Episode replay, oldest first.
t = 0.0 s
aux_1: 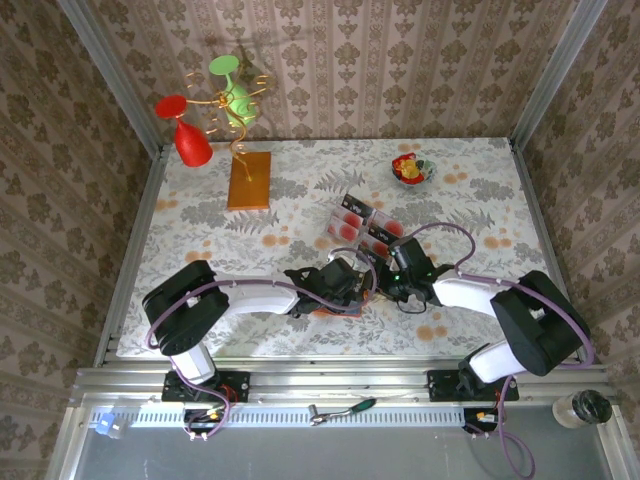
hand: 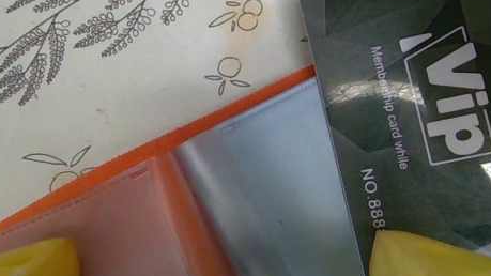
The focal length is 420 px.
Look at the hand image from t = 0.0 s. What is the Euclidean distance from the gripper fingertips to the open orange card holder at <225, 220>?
0.8 cm
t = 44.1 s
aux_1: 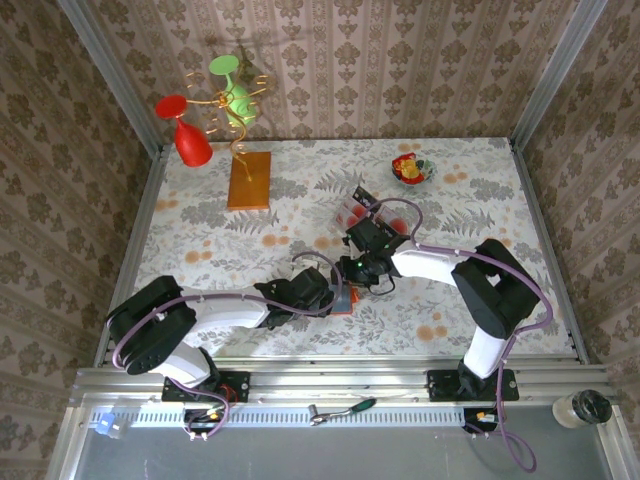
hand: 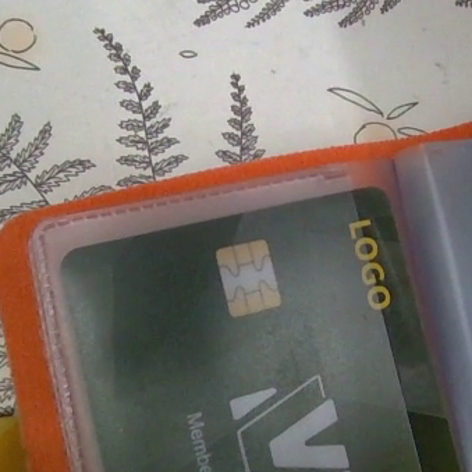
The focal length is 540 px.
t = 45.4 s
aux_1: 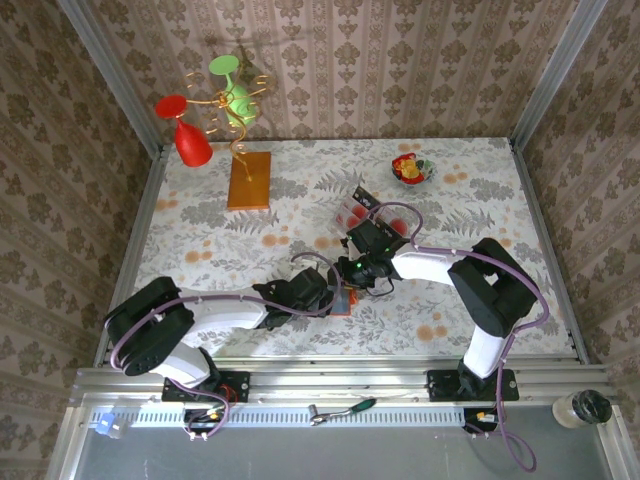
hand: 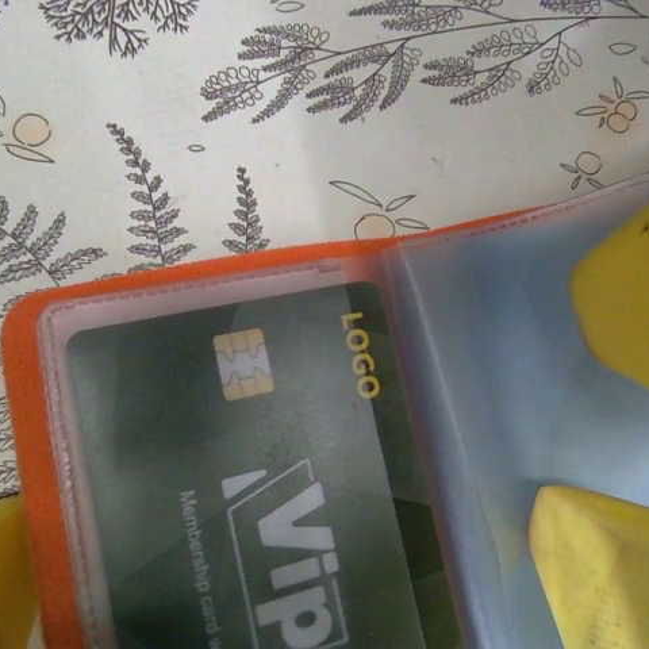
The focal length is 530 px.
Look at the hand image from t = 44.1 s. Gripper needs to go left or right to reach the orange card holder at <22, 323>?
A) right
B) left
B
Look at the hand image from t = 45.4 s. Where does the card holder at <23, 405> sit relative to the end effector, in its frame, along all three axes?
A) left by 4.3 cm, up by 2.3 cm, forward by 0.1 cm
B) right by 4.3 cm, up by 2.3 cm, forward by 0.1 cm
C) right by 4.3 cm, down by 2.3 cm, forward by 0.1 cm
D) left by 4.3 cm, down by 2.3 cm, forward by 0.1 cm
A
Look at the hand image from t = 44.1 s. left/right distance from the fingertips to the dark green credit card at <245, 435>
left by 0.7 cm
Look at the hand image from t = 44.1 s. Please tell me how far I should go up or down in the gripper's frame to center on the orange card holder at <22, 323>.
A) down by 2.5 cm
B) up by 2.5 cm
B
